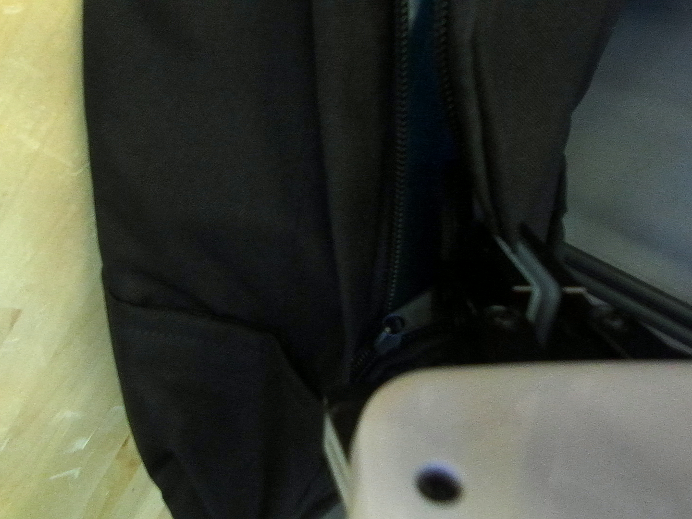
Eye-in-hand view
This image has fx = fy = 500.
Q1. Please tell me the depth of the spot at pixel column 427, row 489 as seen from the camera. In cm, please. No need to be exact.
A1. 7 cm

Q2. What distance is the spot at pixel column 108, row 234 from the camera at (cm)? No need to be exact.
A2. 22 cm

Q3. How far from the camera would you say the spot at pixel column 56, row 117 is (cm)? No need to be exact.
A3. 19 cm

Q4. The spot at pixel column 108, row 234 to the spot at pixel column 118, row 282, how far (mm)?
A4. 22 mm

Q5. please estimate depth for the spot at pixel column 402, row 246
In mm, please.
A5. 172 mm

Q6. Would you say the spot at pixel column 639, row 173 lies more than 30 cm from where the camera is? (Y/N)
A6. Y

